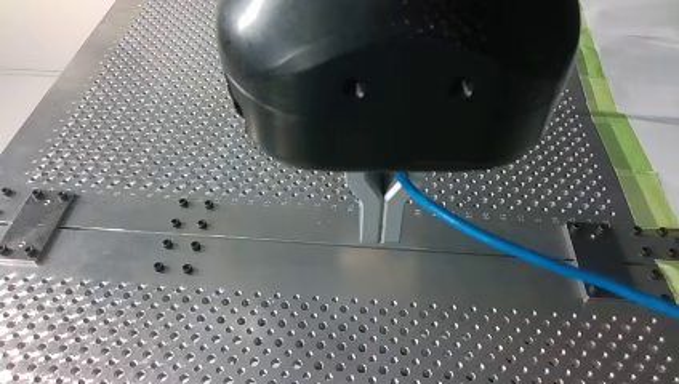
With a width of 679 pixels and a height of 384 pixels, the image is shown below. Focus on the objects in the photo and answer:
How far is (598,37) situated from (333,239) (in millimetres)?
627

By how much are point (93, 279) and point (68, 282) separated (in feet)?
0.082

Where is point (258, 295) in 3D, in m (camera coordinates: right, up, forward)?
(-0.089, -0.091, 0.501)

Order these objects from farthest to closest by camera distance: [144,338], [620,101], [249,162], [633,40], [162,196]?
1. [633,40]
2. [620,101]
3. [249,162]
4. [162,196]
5. [144,338]

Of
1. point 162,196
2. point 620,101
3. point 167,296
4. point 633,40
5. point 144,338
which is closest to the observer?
point 144,338

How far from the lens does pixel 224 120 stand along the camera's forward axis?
2.219ft

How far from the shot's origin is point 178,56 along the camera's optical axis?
0.774 meters

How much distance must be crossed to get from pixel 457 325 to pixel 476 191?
18.7 cm

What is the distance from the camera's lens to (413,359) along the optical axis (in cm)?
45.8

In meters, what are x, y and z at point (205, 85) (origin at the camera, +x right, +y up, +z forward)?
(-0.207, 0.181, 0.726)

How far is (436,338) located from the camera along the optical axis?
1.548 ft

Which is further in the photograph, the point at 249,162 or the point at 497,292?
the point at 249,162

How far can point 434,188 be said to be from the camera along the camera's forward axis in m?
0.601

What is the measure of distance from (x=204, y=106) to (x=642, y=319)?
1.961ft

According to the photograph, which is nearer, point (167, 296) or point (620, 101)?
point (167, 296)

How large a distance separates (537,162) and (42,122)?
0.666 m

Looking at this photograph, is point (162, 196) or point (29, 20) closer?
point (162, 196)

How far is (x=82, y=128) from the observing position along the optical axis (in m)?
0.659

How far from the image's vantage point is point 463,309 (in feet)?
1.617

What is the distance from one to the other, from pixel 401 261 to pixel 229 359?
0.202 m

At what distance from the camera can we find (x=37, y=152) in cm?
62.8

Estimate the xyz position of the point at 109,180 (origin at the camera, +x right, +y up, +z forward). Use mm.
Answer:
(-289, 33, 599)

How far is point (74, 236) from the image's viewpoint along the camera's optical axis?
54.2cm
